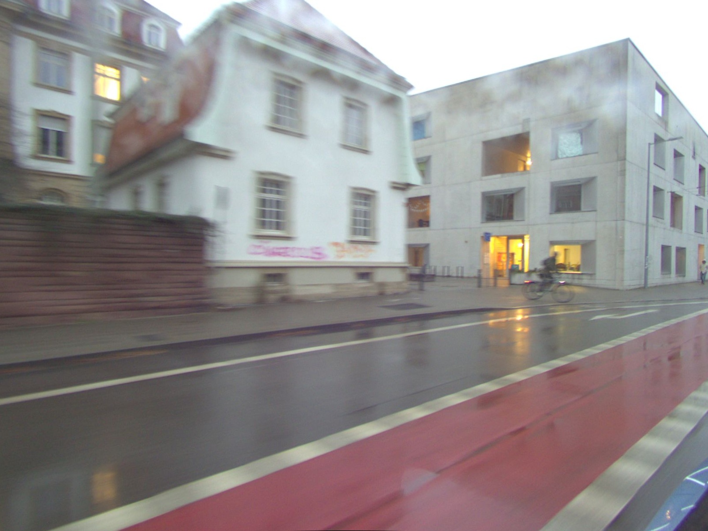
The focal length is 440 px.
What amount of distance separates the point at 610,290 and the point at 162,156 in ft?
71.7

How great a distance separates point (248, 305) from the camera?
1240 centimetres

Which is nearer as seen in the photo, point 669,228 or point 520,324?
point 520,324

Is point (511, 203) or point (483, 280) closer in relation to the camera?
point (483, 280)

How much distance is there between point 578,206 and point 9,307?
3169 cm

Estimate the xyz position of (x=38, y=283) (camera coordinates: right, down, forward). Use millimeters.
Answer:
(-6445, 357, 8879)

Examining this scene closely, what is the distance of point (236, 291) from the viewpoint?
12.7 meters

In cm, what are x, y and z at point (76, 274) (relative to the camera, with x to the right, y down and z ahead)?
(-594, 19, 932)

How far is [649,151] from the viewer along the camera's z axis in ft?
88.3

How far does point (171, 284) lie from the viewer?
420 inches

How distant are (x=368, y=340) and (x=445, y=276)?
15.7 m

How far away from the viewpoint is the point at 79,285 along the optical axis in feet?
30.8

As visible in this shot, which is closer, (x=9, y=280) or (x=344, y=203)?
(x=9, y=280)

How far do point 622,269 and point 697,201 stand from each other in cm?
1713

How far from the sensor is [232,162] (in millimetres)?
12638

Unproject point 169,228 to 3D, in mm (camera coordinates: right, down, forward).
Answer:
(-4462, -864, 10547)

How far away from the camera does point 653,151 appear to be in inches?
1039

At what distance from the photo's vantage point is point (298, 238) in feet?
46.9

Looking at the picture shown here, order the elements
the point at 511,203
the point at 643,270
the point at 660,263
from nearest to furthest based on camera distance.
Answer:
the point at 643,270
the point at 660,263
the point at 511,203

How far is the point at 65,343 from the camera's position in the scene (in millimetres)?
7319

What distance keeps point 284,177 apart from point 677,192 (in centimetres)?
3282

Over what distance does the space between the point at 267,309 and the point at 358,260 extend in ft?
16.7

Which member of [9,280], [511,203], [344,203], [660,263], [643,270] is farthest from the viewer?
[511,203]
